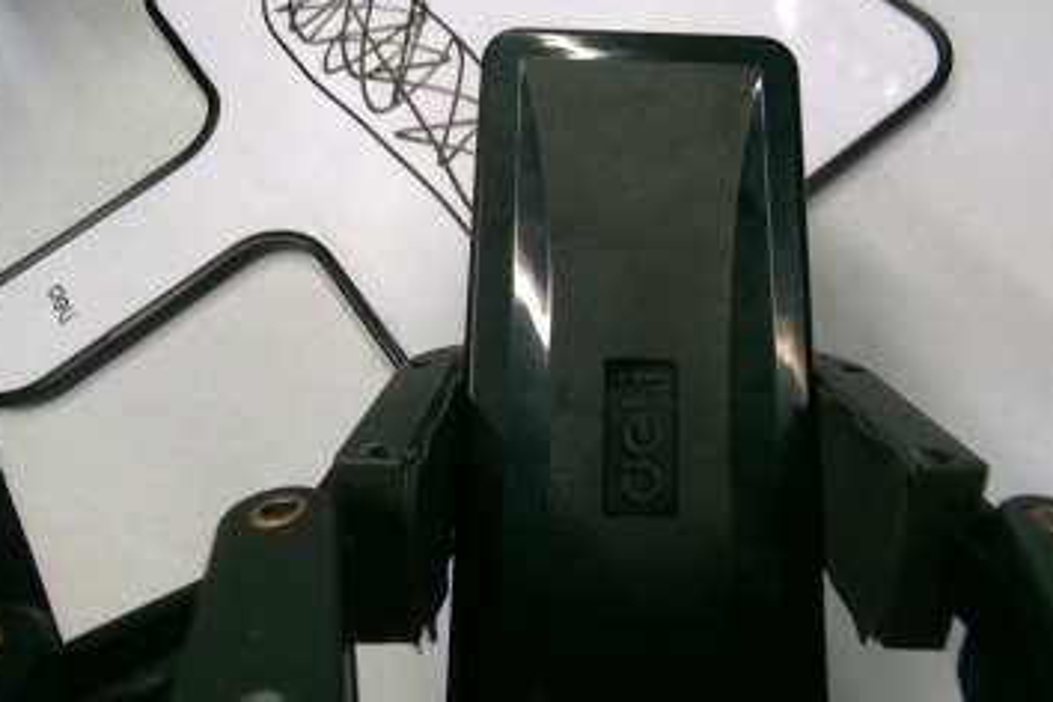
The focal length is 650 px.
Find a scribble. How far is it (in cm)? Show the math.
Position in the image: (394, 49)
Edges: (369, 112), (449, 31)
Size in pixels = sqrt((449 - 369)**2 + (112 - 31)**2) = 114 px
Real size ~ 3.4 cm
Distance from the camera = focal length * real size / size in pixels = 650 * 3.4 / 114 = 19.4 cm
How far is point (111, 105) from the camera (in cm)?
20.2
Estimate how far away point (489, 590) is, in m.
0.074
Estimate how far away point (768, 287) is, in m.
0.080
